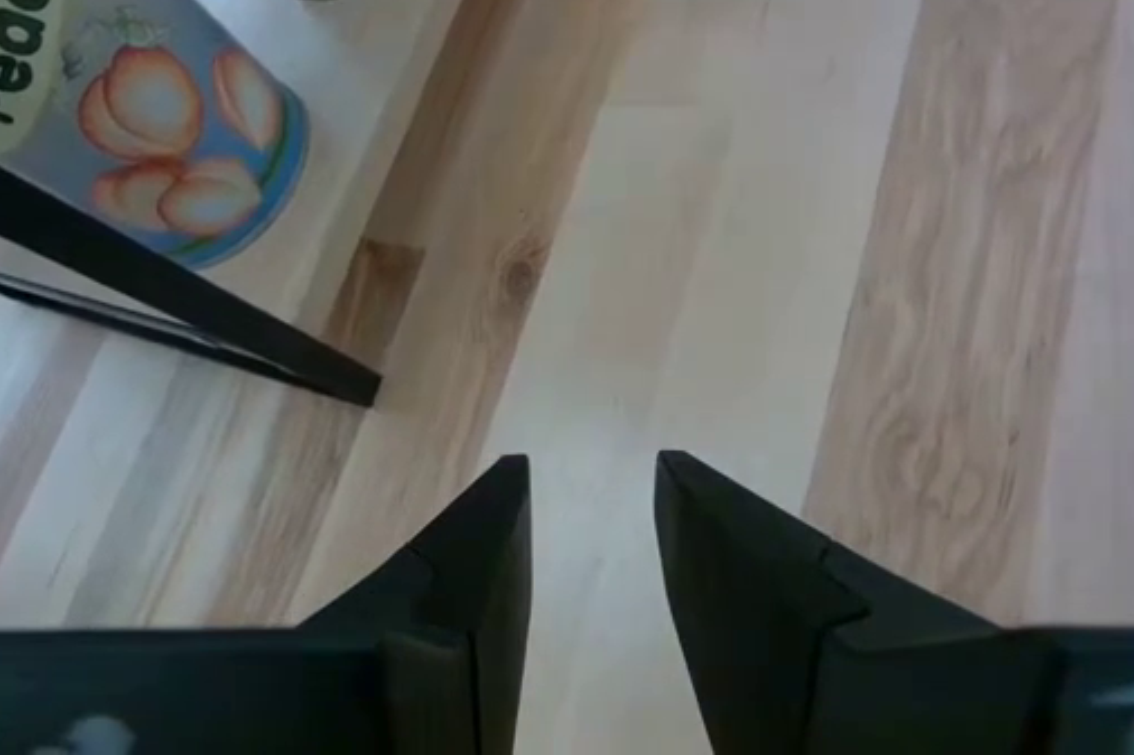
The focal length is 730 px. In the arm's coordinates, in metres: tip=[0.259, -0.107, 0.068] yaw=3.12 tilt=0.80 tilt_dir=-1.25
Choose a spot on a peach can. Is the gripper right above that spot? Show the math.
Peach can: at (48, 50)
Spot straight below the gripper: (673, 554)
Offset right in the image: about -0.102 m
Offset up in the image: about 0.089 m
Image right, in the arm's axes = (cos(yaw), sin(yaw)) = (cos(3.12), sin(3.12)) = (-1.000, 0.022)
Image up, in the arm's axes = (-sin(yaw), cos(yaw)) = (-0.022, -1.000)
Move = offset right * image right + offset up * image up = -0.102 * (-1.000, 0.022) + 0.089 * (-0.022, -1.000) = (0.100, -0.091) m
Goal = tip + move = (0.259, -0.107) + (0.100, -0.091) = (0.359, -0.198) m
Distance to move = sqrt(0.100^2 + (-0.091)^2) = 0.135 m
Lined up (within 0.02 m)? 0.135 >= 0.02, so no
